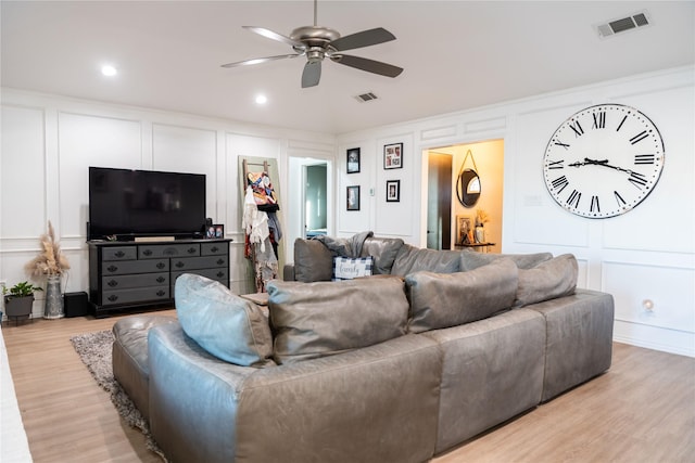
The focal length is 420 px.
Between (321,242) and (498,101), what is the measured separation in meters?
2.82

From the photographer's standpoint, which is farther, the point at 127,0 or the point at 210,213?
the point at 210,213

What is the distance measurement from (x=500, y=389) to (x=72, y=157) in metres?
5.33

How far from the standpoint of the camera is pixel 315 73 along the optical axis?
3158 millimetres

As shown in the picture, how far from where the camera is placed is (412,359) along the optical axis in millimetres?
1859

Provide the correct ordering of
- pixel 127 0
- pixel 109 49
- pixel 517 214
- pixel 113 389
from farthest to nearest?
pixel 517 214 → pixel 109 49 → pixel 127 0 → pixel 113 389

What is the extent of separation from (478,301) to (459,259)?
1382mm

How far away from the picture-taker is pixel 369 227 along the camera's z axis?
7.10 m

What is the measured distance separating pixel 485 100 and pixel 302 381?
4.73 meters

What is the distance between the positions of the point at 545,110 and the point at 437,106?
141 cm

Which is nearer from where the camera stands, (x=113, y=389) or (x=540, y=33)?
(x=113, y=389)

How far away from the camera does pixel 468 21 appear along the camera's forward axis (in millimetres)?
3850

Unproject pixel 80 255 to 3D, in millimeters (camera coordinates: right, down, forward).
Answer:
(-3295, 295, 5207)

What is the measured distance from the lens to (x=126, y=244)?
4941 millimetres

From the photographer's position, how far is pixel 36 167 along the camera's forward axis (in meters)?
4.88

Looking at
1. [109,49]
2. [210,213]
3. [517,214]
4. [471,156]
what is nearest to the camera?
[109,49]

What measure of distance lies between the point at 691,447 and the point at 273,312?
2358 millimetres

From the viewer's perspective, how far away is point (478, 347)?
214cm

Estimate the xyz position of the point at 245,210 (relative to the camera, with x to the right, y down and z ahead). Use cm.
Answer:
(-147, -30, 611)

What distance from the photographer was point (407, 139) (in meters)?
6.49

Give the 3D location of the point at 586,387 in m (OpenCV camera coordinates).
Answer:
(1.71, 1.12, 3.01)

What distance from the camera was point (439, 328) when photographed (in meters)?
2.16
